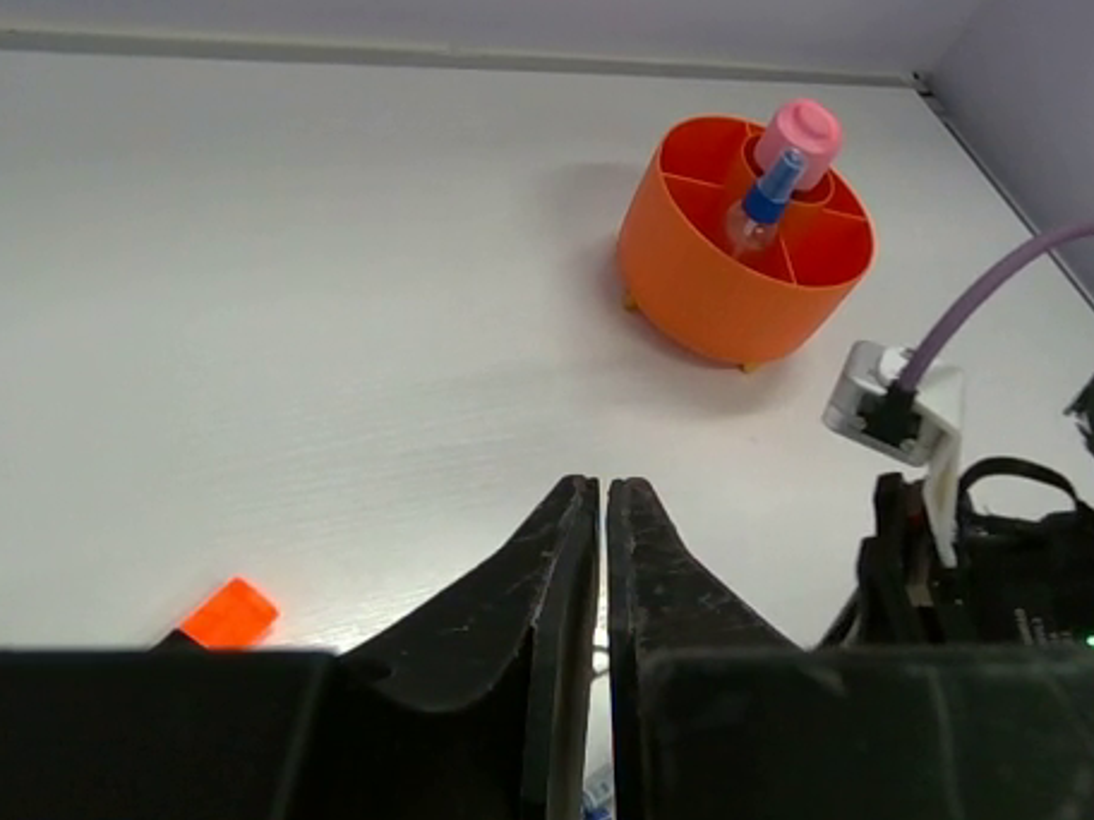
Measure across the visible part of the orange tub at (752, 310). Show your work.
Actual size ≈ 13.3 cm
Edge pixels: (642, 186), (833, 306)
Size in pixels = √((833 − 642)² + (306 − 186)²) = 226 px
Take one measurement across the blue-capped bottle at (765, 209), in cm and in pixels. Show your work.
Actual size ≈ 6.2 cm
Edge pixels: (730, 249), (805, 165)
Size in pixels = √((805 − 730)² + (249 − 165)²) = 113 px
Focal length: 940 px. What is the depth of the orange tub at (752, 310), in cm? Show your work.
Distance from the camera = focal length × actual size / size in pixels = 940 × 13.3 / 226 = 55.3 cm
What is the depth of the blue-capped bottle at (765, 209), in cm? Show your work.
Distance from the camera = focal length × actual size / size in pixels = 940 × 6.2 / 113 = 51.6 cm
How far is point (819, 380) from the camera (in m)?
0.635
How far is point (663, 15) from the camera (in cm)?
79.0
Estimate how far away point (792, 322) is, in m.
0.561
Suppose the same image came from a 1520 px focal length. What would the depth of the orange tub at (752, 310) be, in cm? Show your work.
Distance from the camera = focal length × actual size / size in pixels = 1520 × 13.3 / 226 = 89.5 cm
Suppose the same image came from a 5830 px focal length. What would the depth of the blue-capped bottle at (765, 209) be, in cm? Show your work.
Distance from the camera = focal length × actual size / size in pixels = 5830 × 6.2 / 113 = 319.9 cm
